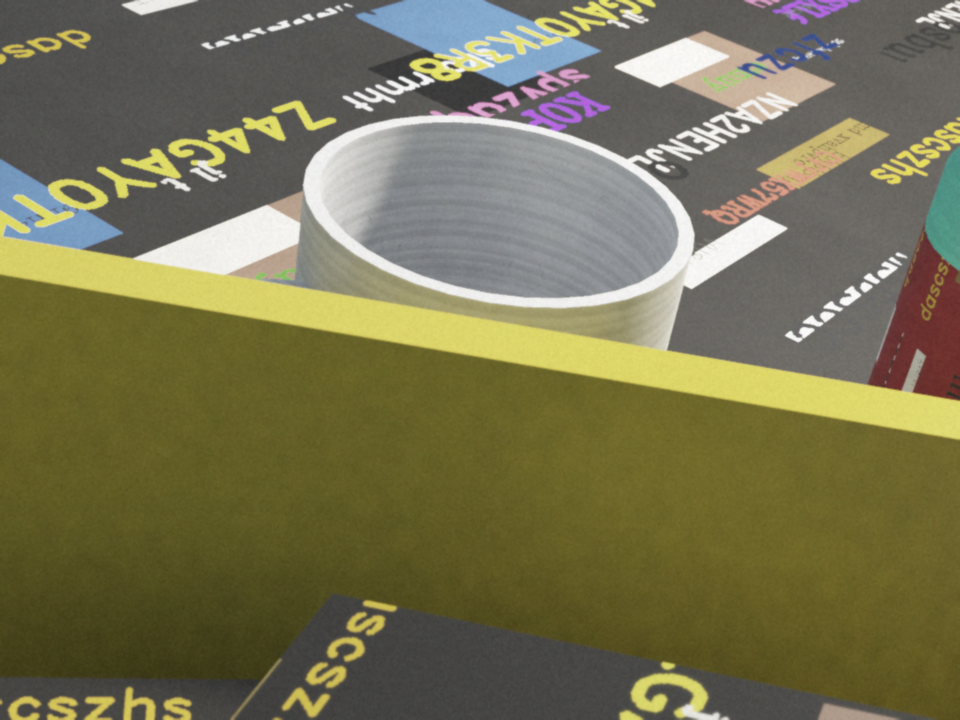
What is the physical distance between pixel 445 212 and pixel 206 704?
0.15m

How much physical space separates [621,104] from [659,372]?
405 millimetres

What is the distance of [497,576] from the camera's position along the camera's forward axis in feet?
0.81

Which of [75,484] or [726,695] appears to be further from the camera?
[75,484]

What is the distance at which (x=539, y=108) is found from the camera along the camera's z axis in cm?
60.3

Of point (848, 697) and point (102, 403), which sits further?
point (848, 697)

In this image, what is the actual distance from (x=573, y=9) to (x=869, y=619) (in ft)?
1.64

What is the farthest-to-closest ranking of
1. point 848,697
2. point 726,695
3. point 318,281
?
point 318,281
point 848,697
point 726,695

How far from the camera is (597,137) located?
0.59m

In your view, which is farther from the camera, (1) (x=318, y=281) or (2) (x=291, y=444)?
(1) (x=318, y=281)

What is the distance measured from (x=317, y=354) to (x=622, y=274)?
0.12m

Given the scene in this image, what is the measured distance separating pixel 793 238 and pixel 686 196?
1.68 inches

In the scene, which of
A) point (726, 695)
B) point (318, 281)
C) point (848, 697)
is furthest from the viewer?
point (318, 281)

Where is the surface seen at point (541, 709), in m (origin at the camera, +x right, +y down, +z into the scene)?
(0.008, 0.044, 0.189)

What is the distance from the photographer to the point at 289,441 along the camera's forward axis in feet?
0.78

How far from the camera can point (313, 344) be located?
8.91 inches

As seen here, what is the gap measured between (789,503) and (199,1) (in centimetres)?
47.4

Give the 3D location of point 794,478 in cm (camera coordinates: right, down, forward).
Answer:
(4.8, 1.8, 23.2)

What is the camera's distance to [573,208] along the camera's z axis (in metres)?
0.34

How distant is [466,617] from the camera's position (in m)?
0.25

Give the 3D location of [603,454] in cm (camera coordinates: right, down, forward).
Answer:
(1.9, 1.5, 23.3)

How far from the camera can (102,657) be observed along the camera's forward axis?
26.5 cm

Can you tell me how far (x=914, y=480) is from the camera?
0.23m
